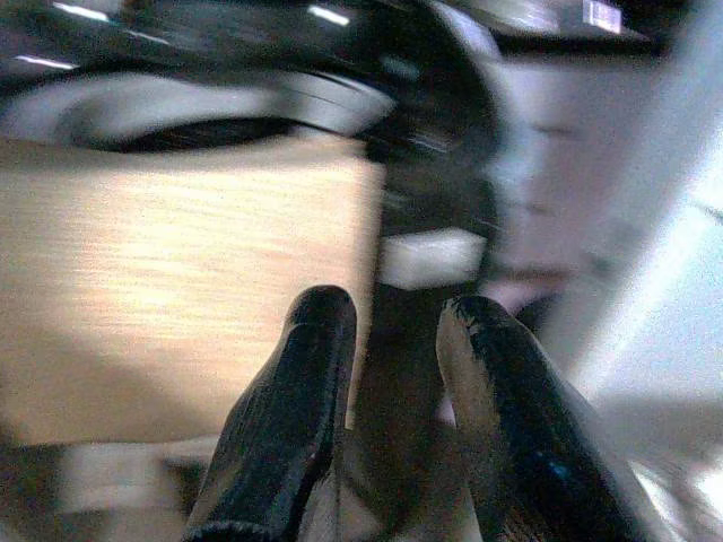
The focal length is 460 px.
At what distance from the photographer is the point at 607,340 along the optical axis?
14.62 inches

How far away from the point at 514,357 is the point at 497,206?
30.5 cm

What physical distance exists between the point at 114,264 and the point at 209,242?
0.08 m

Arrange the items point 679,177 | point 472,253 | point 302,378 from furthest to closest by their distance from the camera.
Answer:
1. point 472,253
2. point 679,177
3. point 302,378

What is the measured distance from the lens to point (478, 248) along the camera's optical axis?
0.37m

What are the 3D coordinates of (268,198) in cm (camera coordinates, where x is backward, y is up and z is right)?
(-33.3, 4.7, -6.6)

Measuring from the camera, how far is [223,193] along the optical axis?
331 mm

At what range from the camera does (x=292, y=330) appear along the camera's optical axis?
0.08 metres

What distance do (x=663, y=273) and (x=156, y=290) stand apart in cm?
37.6

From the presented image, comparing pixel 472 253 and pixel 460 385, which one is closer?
pixel 460 385

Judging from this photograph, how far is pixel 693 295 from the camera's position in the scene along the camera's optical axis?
298 millimetres

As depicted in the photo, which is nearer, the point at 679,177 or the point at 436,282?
the point at 679,177

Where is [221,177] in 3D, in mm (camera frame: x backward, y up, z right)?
(-326, 61, -98)

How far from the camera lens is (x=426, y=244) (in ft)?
1.20

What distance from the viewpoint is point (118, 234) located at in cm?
33.5

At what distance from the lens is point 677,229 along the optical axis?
0.980ft

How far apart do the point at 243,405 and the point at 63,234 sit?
33.9 centimetres

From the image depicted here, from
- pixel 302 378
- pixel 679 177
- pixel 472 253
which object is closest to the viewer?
pixel 302 378

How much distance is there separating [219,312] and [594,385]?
0.33 metres

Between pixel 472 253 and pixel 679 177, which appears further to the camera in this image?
pixel 472 253

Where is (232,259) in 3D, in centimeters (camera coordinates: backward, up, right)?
(-35.3, 0.3, -9.8)

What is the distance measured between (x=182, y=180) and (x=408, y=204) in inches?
6.45

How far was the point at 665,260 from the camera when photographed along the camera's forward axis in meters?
0.31
